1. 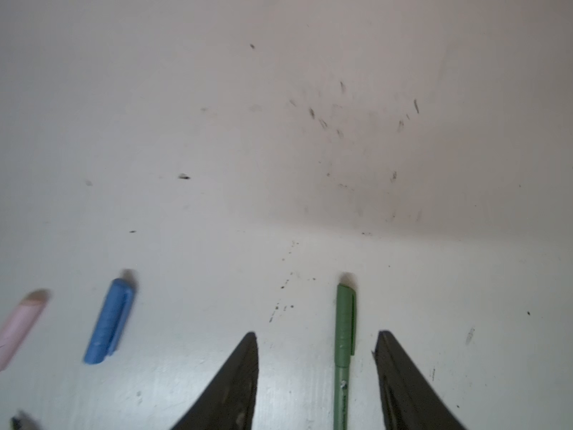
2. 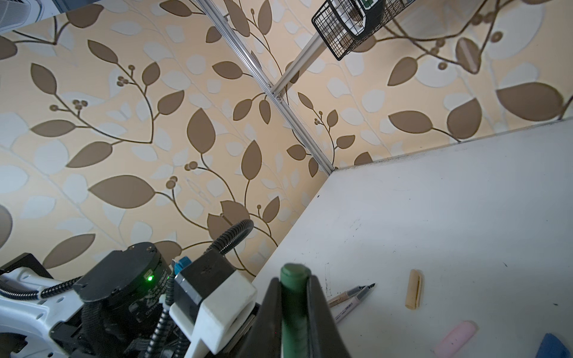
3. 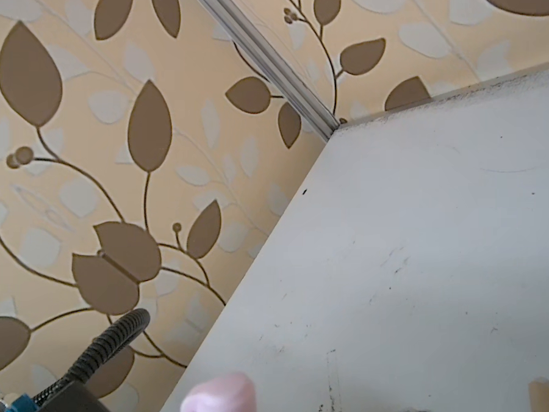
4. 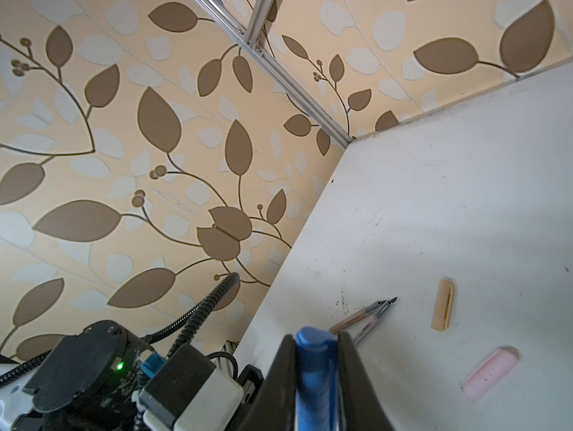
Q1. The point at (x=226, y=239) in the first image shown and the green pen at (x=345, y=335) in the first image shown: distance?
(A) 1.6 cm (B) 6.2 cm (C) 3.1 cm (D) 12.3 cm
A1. (D)

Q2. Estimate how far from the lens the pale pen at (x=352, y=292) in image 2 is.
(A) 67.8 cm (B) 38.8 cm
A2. (B)

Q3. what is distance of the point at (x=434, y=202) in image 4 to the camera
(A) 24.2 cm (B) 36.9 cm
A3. (B)

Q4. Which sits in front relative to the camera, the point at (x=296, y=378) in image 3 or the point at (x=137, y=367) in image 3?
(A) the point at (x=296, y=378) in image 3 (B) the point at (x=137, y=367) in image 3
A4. (A)

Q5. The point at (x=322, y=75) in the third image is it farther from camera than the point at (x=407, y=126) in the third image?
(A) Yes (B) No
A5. (A)

